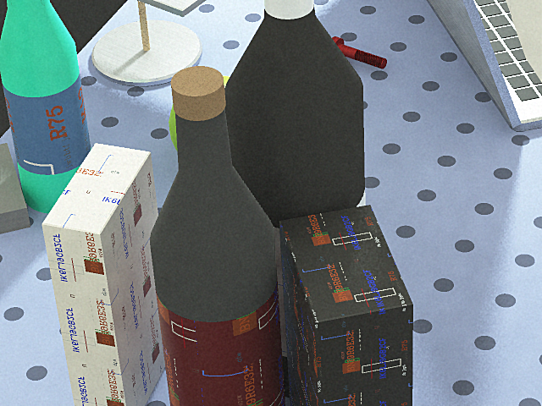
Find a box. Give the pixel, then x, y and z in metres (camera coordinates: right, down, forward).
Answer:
(107, 277), at (-0.104, 0.047, 1.033)

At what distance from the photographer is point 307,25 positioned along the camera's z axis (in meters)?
0.98

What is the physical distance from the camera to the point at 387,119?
4.565ft

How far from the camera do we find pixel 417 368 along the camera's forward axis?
115.9 centimetres

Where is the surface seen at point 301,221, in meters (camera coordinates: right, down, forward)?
(0.019, 0.011, 1.024)

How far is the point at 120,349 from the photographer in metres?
1.08

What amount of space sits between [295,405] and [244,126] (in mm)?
209

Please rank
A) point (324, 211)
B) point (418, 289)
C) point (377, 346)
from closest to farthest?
1. point (377, 346)
2. point (324, 211)
3. point (418, 289)

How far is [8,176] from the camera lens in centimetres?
132.3

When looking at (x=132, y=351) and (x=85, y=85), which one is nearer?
(x=132, y=351)

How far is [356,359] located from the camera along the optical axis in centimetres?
97.9

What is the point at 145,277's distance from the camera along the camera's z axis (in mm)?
1101

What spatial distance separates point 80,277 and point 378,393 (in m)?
0.20

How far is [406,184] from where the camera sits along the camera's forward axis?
1.32m

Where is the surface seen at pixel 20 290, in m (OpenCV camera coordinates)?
(-0.191, 0.067, 1.245)

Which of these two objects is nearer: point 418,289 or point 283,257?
point 283,257

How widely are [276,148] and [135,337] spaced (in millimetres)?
184

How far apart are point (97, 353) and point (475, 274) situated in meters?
0.31
